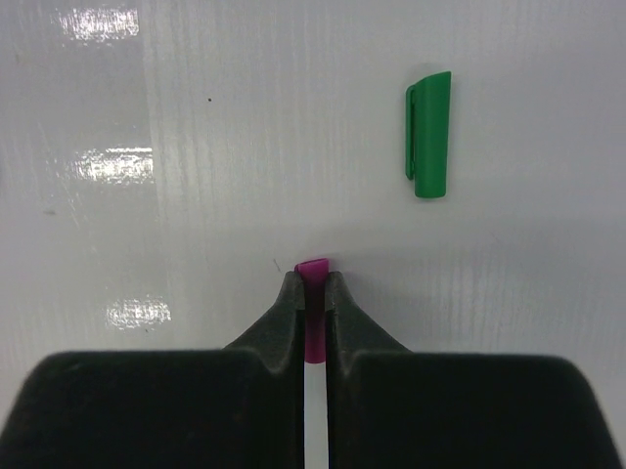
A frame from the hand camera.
Q1. How much further away from here is the spot at pixel (508, 57) than the spot at pixel (286, 429)?
A1. about 2.7 in

Q2. Guess how far the spot at pixel (280, 182) is from the lens.
A2. about 5.7 in

Q3. Need depth of the spot at pixel (152, 84) from the camera.
A3. about 5.5 in

Q4. depth of the spot at pixel (157, 108)
A4. about 5.6 in

